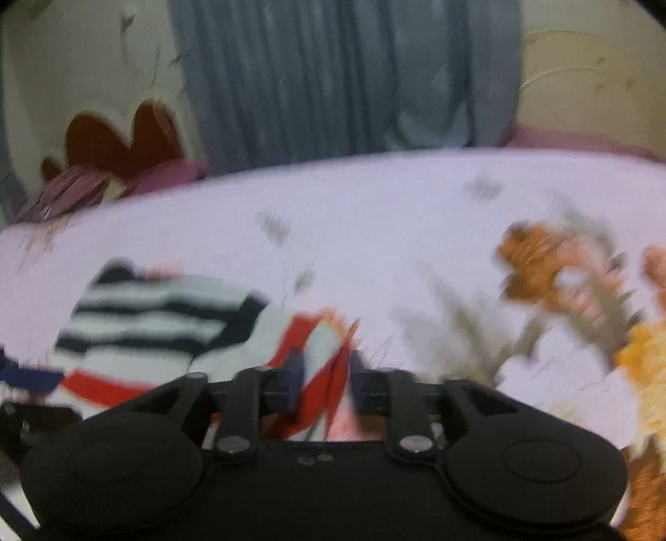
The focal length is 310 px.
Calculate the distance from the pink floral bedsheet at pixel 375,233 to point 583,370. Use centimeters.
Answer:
20
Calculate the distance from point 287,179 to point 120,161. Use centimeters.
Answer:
166
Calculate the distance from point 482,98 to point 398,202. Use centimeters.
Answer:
103
